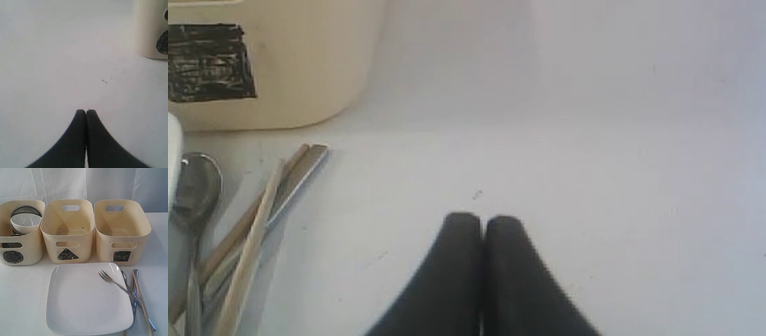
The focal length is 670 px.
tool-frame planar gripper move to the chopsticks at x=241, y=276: 0.10 m left; 0.11 m down
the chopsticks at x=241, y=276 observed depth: 0.30 m
